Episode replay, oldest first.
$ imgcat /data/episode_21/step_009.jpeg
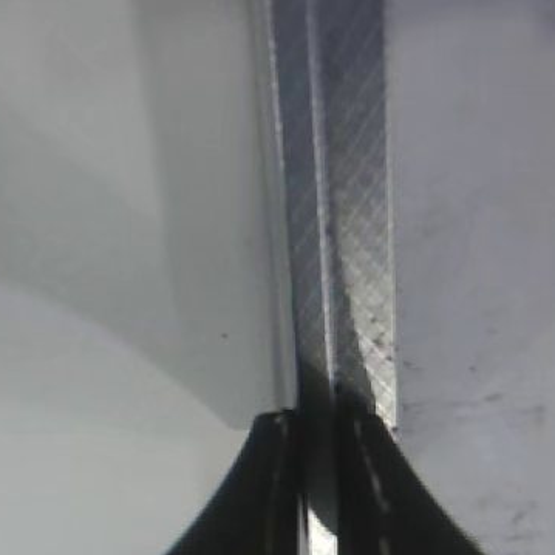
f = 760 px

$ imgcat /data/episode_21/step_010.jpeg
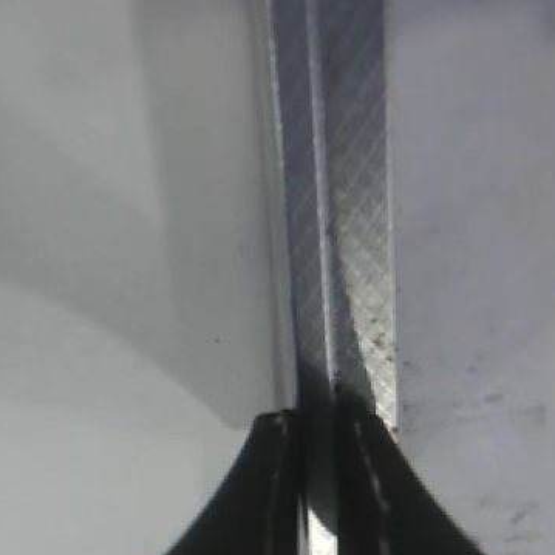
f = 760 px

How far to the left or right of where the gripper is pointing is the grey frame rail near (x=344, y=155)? 3 mm to the right to line up with the grey frame rail near (x=344, y=155).
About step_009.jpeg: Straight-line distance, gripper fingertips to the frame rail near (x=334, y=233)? Around 42 mm, I'd say.
